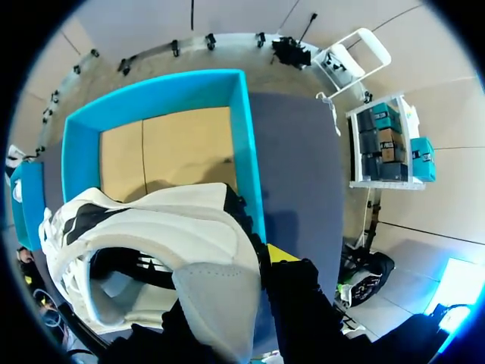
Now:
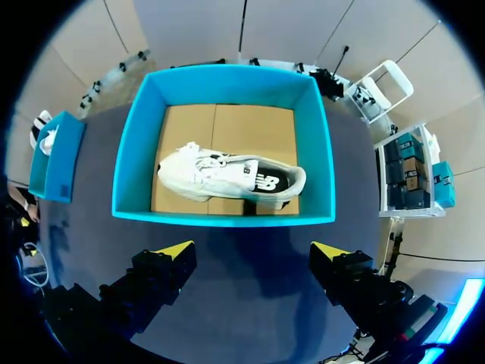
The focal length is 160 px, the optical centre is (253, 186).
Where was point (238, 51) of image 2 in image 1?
[190, 29]
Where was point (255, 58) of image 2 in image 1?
[211, 34]
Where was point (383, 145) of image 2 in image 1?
[356, 113]
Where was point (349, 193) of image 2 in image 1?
[304, 193]
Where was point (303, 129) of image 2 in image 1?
[236, 134]
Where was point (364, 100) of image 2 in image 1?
[335, 67]
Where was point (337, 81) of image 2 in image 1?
[303, 49]
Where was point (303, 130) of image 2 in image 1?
[236, 136]
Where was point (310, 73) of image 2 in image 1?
[273, 43]
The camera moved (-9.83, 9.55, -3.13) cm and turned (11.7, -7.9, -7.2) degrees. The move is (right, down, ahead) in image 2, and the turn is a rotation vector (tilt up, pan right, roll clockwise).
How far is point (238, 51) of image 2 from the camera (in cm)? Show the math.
In image 1: (190, 29)
Lens distortion: too large to triangulate
Depth: about 109.0 cm
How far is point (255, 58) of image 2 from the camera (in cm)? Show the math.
In image 1: (211, 34)
Lens distortion: too large to triangulate
Depth: about 121.1 cm
